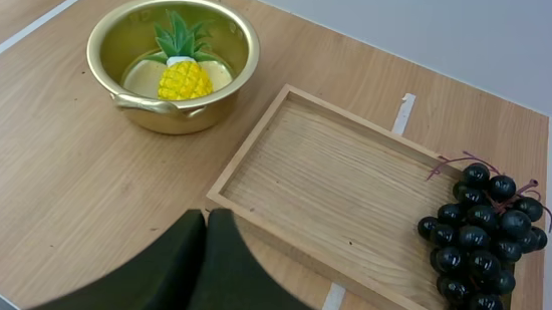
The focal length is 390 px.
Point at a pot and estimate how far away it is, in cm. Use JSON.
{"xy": [186, 117], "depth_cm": 35.0}
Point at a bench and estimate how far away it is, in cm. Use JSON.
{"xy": [28, 169], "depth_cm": 36.5}
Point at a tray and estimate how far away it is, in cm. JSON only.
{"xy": [330, 177], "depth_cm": 37.9}
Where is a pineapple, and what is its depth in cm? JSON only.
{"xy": [184, 77], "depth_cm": 37.8}
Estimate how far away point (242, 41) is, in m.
0.414
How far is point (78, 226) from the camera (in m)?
0.336
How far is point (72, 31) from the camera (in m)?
0.486
